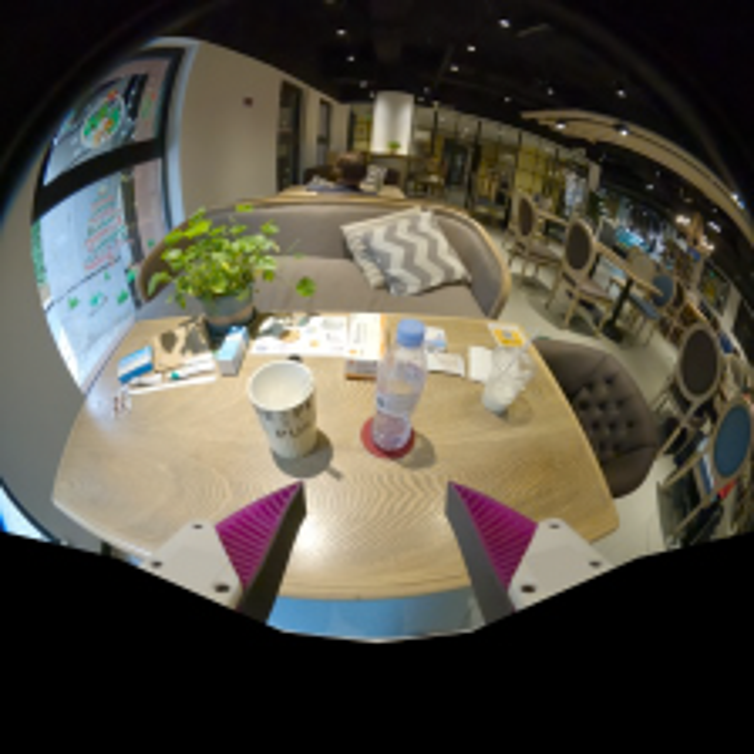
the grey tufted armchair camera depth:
28 in
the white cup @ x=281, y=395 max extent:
5 in
